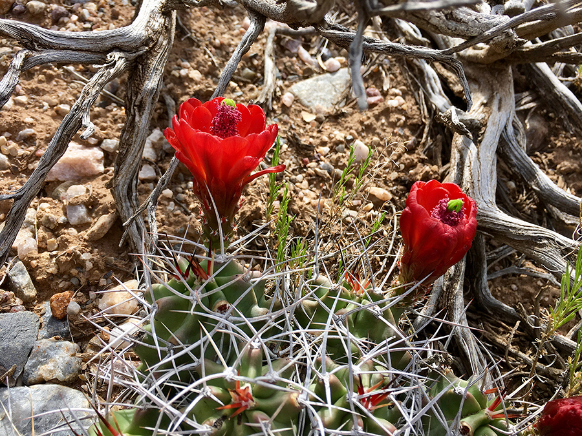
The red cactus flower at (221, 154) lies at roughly 29 cm from the camera.
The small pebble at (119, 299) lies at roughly 38 cm from the camera.
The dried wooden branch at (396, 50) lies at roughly 36 cm from the camera.
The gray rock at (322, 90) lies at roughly 50 cm from the camera.
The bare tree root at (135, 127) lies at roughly 37 cm from the camera.
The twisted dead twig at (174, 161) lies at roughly 36 cm from the camera.
